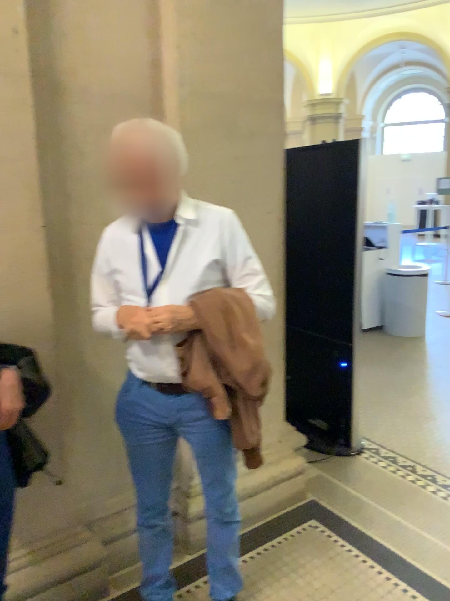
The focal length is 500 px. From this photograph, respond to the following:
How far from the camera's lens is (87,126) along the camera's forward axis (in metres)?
1.84

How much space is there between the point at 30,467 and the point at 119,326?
592 mm

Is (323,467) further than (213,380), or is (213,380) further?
(323,467)

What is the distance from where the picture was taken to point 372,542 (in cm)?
223

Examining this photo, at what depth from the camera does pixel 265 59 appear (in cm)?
215

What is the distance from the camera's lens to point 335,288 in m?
2.95

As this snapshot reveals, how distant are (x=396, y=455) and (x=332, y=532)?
834 mm

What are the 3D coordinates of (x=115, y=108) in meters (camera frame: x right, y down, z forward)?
(-0.42, -0.72, 1.89)

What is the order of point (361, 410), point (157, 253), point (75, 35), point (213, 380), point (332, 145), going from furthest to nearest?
point (361, 410) > point (332, 145) > point (75, 35) > point (157, 253) > point (213, 380)

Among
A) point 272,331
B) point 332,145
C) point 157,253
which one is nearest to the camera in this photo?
point 157,253

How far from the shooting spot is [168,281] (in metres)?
1.50

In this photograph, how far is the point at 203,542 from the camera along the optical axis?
7.09 ft

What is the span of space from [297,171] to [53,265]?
1.70 meters

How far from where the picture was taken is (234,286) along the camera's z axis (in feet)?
4.98

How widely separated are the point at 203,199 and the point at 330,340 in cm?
137

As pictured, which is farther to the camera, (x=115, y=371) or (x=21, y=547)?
(x=115, y=371)

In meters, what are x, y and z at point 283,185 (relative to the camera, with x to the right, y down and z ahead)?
(0.29, -0.56, 2.46)

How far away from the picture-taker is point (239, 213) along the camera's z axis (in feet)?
7.18

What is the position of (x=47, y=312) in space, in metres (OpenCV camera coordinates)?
(-0.65, 0.05, 1.82)

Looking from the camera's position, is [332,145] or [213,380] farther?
[332,145]

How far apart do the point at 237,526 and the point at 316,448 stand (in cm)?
113

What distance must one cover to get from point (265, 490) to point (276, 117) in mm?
1762

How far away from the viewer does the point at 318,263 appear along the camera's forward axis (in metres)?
3.03
